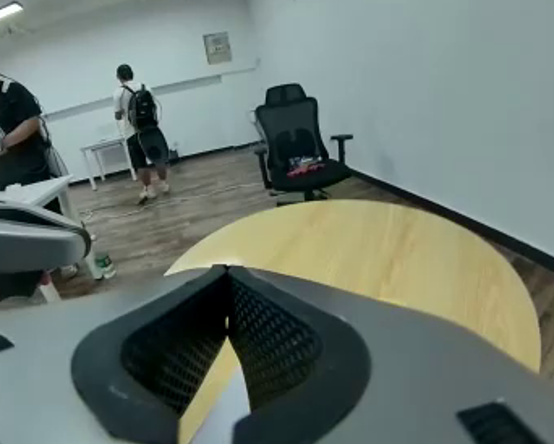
Which one's further back, point x=332, y=26 or point x=193, y=44?
Answer:
point x=193, y=44
Which one's further back, point x=18, y=255 or point x=83, y=192?
Answer:
point x=83, y=192
Which one's further back, point x=245, y=114 or point x=198, y=240?
Answer:
point x=245, y=114
How far away from the viewer does point x=196, y=161 sit? (in centimetres) A rough figure will do.
Answer:
399 centimeters
